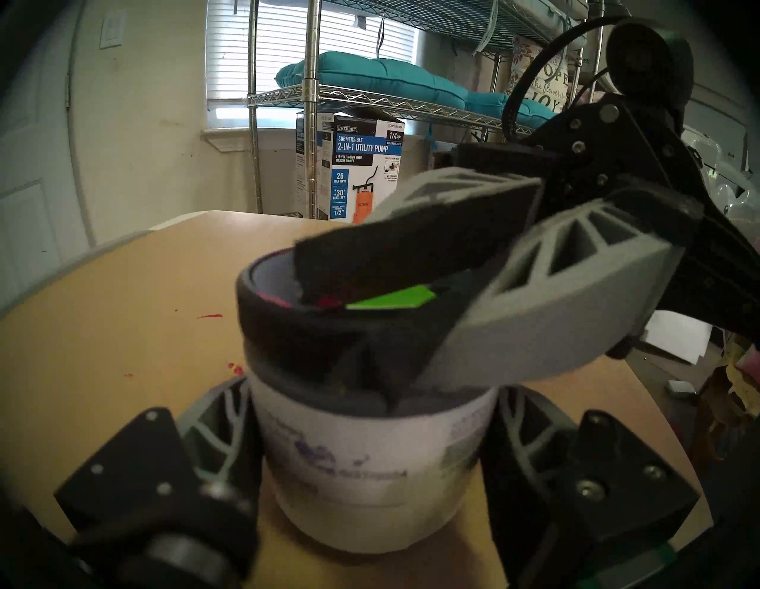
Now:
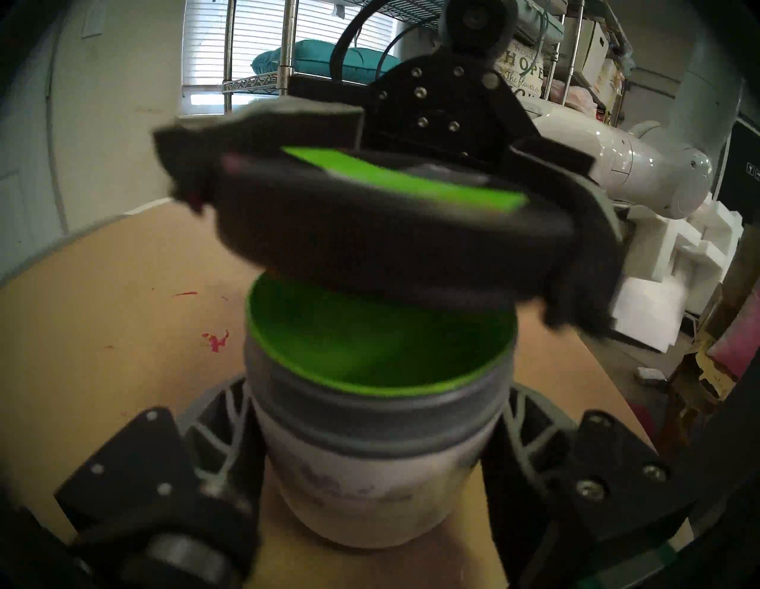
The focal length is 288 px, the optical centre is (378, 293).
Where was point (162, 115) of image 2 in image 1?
[188, 128]
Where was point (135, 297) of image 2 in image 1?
[159, 319]
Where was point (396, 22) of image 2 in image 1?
[417, 31]
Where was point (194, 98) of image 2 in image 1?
[219, 111]
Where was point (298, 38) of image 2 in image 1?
[321, 50]
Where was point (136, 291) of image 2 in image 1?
[160, 312]
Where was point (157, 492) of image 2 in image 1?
on the gripper
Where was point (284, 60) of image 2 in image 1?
[308, 72]
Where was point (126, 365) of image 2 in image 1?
[148, 396]
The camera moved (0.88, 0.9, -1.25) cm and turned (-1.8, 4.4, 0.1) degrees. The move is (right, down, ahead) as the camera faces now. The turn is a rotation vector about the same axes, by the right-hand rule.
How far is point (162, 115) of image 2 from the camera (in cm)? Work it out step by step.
Same point in image 1: (188, 128)
Lens distortion: too large to triangulate
Depth by eye ~ 72.1 cm
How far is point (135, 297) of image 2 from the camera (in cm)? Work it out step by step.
Same point in image 1: (159, 319)
Lens distortion: too large to triangulate
Depth by eye ~ 17.5 cm
